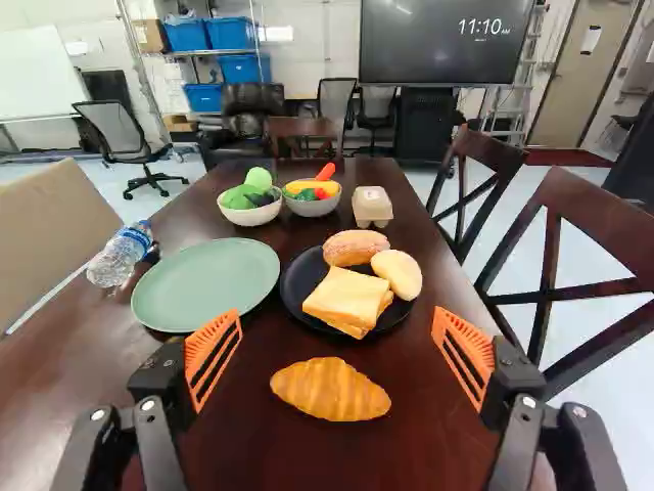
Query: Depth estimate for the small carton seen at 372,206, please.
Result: Roughly 597 millimetres.
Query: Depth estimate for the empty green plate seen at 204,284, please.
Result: Roughly 450 millimetres.
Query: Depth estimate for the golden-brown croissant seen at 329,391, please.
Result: Roughly 269 millimetres.
